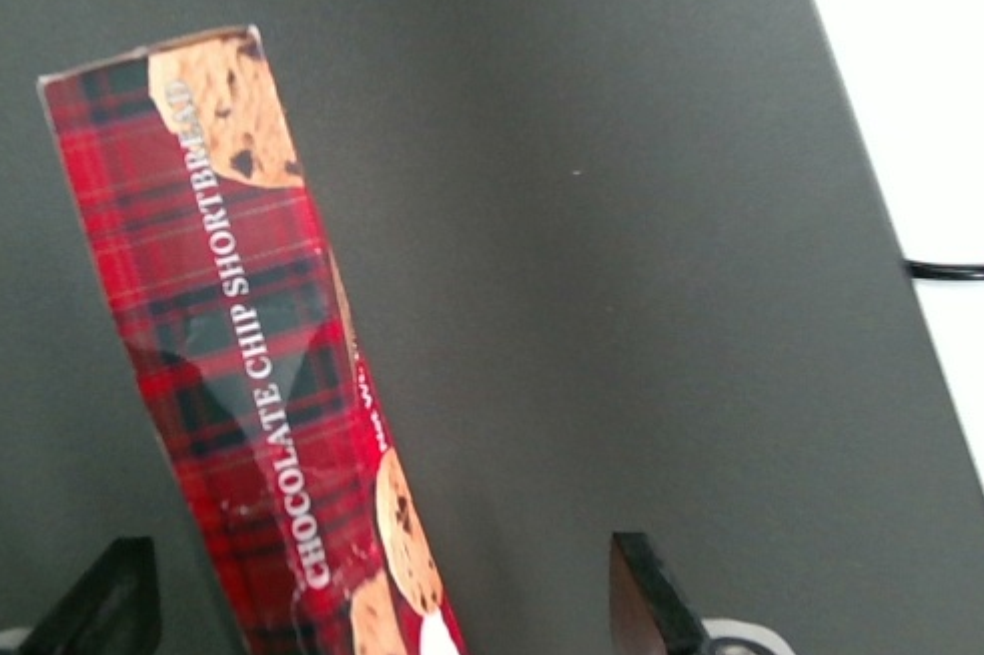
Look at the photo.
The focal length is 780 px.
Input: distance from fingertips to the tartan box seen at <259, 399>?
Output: 5.5 cm
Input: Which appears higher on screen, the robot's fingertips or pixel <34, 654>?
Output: the robot's fingertips
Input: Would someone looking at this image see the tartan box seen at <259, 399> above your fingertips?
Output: yes
